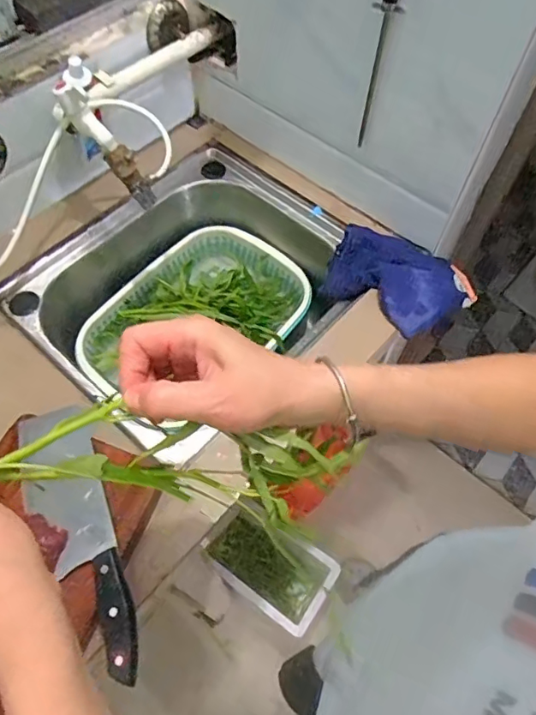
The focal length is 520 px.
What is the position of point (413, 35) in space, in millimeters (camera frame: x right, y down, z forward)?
(150, -333, 536)

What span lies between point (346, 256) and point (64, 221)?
0.400 metres

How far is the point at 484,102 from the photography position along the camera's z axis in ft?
1.825

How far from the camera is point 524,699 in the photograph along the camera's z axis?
184mm

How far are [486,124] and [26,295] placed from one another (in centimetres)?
61.8

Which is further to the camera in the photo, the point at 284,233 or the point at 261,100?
the point at 284,233

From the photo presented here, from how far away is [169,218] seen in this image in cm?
84.4

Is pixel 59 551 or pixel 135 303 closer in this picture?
pixel 59 551

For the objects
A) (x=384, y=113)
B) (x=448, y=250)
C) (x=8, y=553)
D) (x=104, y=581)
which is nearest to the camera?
(x=8, y=553)

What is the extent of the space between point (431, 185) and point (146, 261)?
459 millimetres

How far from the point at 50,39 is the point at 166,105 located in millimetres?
206

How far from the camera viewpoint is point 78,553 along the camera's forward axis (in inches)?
18.88

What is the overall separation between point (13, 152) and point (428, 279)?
0.563 metres

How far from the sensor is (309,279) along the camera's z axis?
853 mm

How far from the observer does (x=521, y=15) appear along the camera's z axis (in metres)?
0.477

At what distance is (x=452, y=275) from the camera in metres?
0.696

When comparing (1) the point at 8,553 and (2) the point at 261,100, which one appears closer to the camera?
(1) the point at 8,553

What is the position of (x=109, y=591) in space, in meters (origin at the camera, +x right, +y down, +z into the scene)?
(-0.142, 0.209, 0.463)

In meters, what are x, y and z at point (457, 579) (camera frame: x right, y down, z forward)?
(0.101, 0.117, 0.274)

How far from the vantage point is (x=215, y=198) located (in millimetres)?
831

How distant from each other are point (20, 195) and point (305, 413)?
0.576 m

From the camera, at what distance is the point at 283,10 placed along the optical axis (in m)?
0.623

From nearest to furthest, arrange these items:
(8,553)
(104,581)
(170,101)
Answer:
(8,553) → (104,581) → (170,101)
